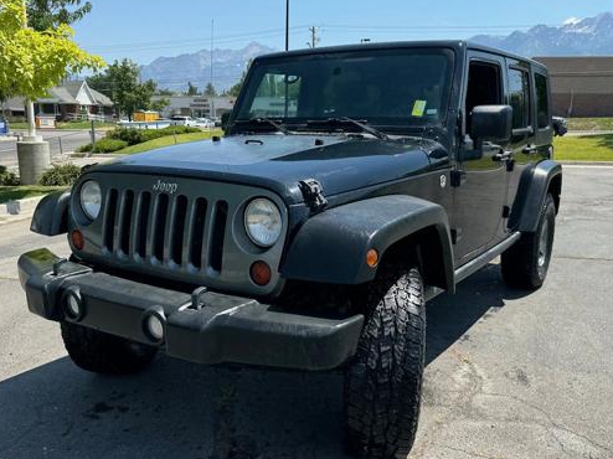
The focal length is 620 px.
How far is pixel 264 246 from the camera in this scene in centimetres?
250

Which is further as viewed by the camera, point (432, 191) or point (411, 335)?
point (432, 191)

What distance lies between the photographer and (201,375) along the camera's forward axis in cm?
376

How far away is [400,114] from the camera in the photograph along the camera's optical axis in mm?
3642

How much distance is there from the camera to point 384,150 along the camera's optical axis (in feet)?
10.4

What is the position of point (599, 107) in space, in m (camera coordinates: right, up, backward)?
(22.97, 9.56, -48.96)

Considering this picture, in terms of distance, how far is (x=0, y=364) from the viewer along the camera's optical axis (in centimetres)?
398

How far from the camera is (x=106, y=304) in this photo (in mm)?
2602

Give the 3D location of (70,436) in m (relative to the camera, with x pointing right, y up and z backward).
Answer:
(-1.17, -1.03, -3.08)

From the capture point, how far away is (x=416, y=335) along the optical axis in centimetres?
259

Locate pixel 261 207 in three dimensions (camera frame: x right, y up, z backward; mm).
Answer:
(-182, 87, -2517)

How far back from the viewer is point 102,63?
9.94m

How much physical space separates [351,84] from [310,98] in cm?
29

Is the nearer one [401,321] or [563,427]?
[401,321]

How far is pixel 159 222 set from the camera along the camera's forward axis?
2785 millimetres

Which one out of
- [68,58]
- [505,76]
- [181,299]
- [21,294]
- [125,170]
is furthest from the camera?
[68,58]

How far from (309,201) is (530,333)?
2686 mm

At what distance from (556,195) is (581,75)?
49690 mm

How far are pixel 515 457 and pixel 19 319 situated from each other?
148 inches

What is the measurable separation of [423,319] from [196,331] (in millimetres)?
990

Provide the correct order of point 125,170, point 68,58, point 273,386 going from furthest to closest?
point 68,58
point 273,386
point 125,170

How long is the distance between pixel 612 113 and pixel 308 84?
2019 inches

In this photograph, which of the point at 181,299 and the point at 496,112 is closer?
the point at 181,299
